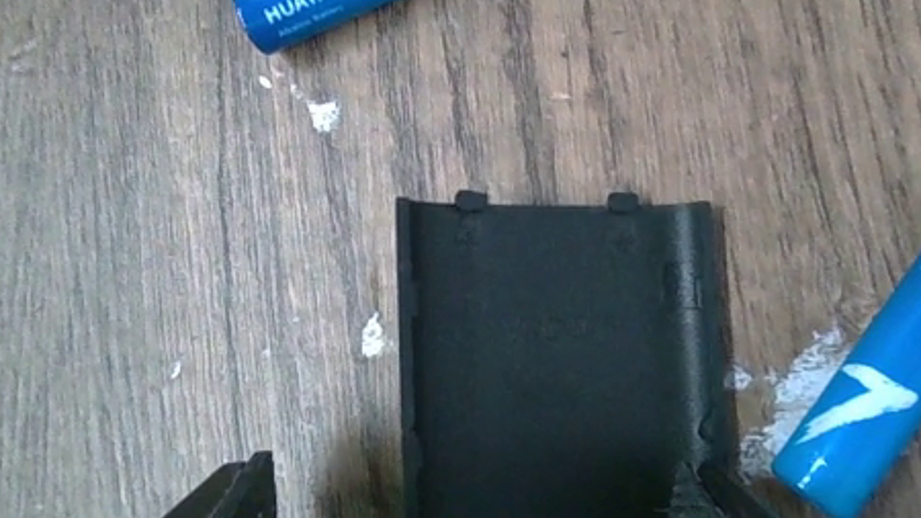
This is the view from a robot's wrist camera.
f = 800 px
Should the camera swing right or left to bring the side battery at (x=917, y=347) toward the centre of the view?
right

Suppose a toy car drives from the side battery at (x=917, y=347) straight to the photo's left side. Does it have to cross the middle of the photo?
yes

